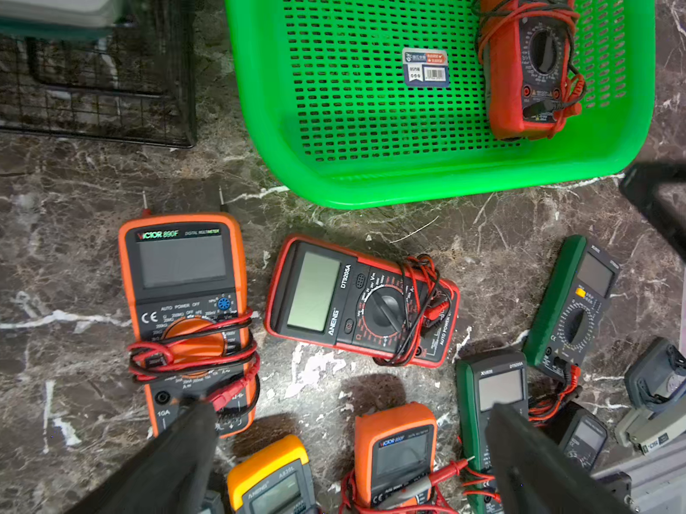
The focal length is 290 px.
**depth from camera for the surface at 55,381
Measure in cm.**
I'd say 23.1 cm.

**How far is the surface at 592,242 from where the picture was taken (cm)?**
Looks like 35.4 cm.

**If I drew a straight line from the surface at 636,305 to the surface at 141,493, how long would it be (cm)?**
Around 61.4 cm, point to point.

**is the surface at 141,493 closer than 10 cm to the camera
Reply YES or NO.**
YES.

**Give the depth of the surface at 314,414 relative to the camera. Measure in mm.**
Looks like 293 mm.

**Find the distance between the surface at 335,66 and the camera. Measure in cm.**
Approximately 26.7 cm.

